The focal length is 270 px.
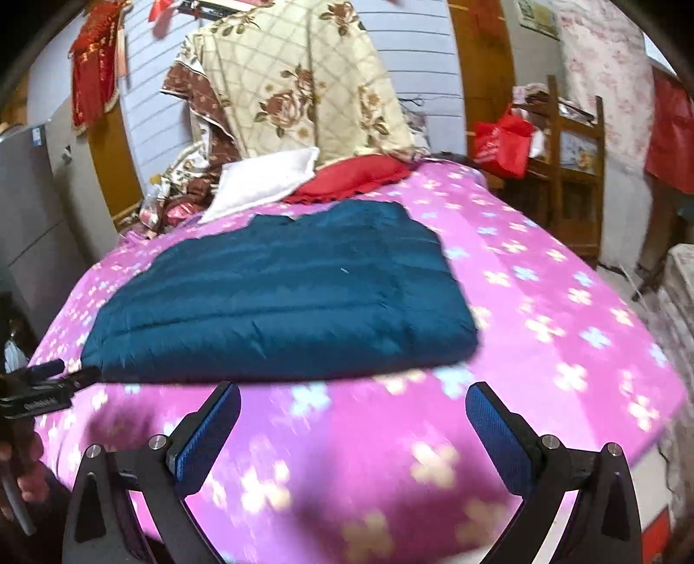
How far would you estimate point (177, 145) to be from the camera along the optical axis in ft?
3.149

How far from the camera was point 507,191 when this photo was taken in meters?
0.934

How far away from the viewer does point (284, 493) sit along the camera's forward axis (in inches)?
6.39

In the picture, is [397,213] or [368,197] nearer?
[397,213]

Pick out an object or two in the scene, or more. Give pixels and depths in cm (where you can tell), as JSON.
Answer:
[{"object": "red bag", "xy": [503, 143], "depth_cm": 82.3}, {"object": "flat teal slab", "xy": [282, 303], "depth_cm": 22.6}, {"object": "wooden shelf", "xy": [568, 143]}]

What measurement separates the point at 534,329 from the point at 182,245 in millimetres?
553

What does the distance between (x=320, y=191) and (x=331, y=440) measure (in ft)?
2.216

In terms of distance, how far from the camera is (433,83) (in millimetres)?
888

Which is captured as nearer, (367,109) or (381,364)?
(381,364)

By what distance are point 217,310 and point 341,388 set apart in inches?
5.34

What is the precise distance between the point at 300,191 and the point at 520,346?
70.2 centimetres

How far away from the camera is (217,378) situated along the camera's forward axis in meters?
0.241

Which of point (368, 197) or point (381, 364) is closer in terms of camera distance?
point (381, 364)

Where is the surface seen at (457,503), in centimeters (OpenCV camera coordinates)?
(7.5, 13.6, 13.8)

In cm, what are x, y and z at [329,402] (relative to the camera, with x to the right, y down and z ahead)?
(-1.7, 8.3, 22.4)

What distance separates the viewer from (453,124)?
1021mm

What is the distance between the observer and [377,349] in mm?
217

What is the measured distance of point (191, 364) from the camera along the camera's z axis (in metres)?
0.229
